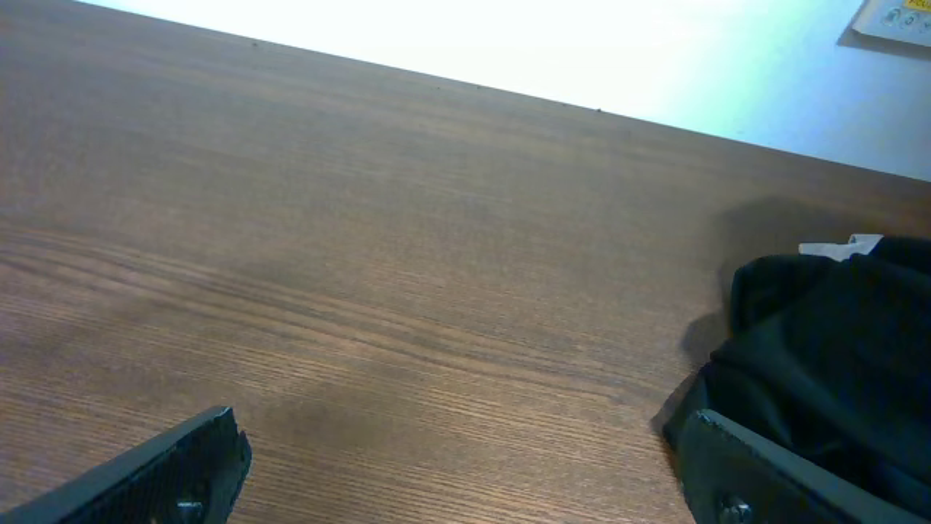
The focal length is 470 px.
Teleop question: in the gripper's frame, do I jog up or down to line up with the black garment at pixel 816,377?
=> Shift down.
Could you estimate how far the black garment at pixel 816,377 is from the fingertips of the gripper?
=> That's about 24.5 cm.
